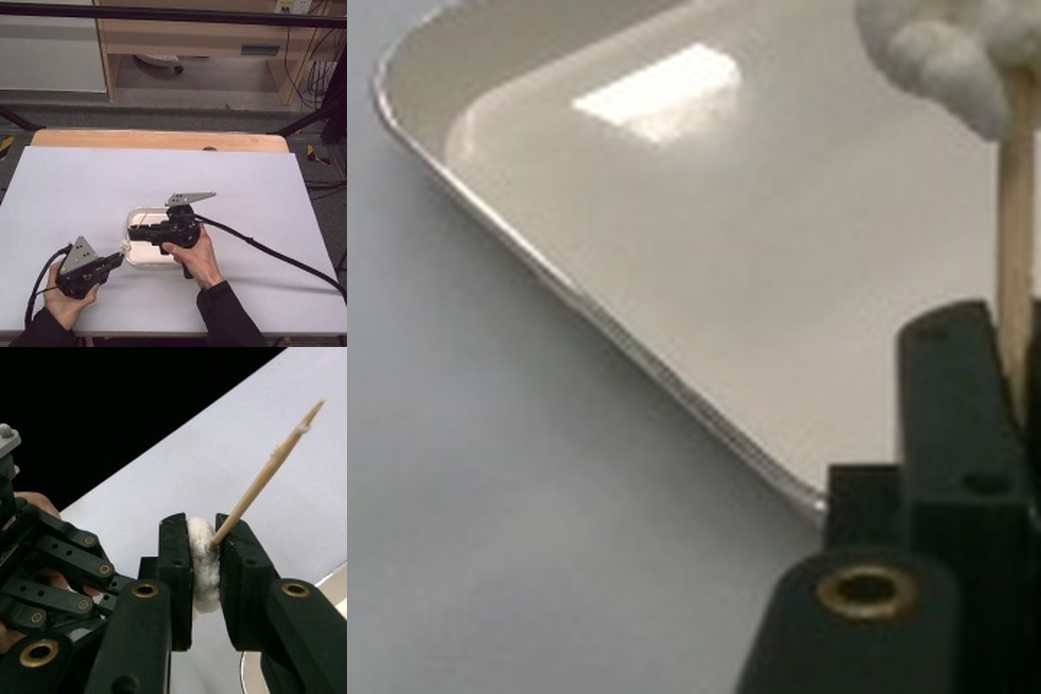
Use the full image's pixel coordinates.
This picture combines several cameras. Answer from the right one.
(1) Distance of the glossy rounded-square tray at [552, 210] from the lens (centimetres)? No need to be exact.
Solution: 21
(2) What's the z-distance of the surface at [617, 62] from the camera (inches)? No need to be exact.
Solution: 9
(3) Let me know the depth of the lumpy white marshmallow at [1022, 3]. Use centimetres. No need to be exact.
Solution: 10
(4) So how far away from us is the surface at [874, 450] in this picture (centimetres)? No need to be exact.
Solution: 17
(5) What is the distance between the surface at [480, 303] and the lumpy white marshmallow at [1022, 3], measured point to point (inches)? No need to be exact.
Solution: 5
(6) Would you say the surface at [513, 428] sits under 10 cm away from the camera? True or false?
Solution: false
